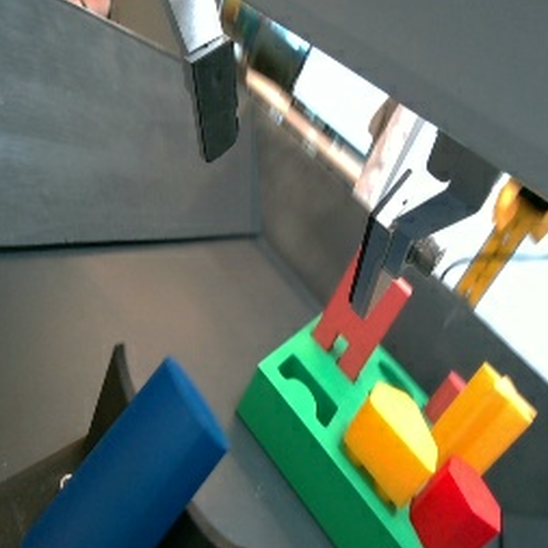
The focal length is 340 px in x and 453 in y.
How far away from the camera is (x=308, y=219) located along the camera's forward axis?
0.606m

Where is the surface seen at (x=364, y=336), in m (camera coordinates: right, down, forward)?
(0.100, 0.052, 0.374)

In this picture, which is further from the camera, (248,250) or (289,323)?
(248,250)

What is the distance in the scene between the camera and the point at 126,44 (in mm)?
434

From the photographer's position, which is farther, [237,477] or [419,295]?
[419,295]

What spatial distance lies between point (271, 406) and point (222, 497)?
2.90 inches

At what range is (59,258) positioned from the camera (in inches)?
13.23

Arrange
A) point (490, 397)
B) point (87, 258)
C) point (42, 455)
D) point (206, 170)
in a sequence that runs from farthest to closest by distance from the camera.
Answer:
1. point (206, 170)
2. point (87, 258)
3. point (490, 397)
4. point (42, 455)

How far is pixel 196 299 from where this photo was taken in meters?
0.417

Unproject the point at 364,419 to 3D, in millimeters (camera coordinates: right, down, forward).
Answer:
(77, 92, 285)

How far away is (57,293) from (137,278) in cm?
8.7

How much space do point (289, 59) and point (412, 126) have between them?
387mm

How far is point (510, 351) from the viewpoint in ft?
1.568

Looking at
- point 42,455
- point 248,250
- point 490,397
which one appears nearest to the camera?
point 42,455

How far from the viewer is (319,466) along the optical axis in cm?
29.7

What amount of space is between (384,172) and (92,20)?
449 millimetres

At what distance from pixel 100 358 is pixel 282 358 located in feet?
0.554

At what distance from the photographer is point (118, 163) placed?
0.404 metres

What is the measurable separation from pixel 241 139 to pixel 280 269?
7.75 inches

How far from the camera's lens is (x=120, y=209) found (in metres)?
0.400

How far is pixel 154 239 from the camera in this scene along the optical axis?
1.442 feet

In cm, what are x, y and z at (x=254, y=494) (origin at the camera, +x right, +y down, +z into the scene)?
(-1.7, 14.2, 28.8)

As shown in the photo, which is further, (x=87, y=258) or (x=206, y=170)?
(x=206, y=170)
